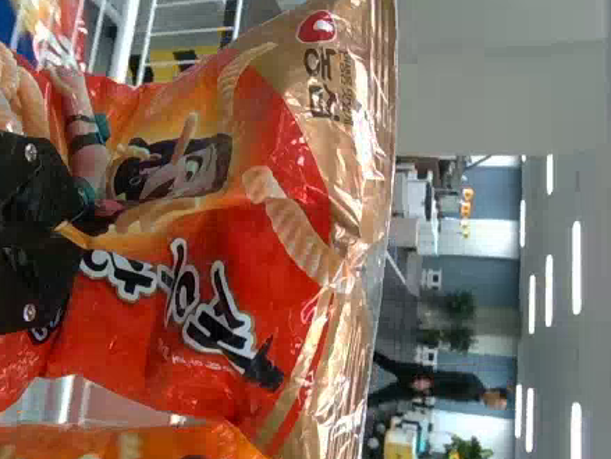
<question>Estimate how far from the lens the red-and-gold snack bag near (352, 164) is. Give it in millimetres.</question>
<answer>It's about 166 mm away.</answer>
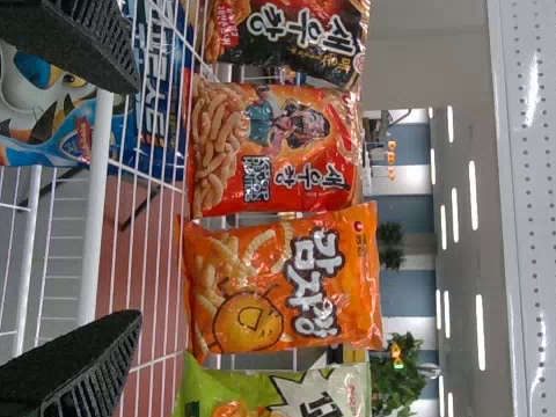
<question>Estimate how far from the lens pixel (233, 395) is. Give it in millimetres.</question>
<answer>It's about 482 mm away.</answer>
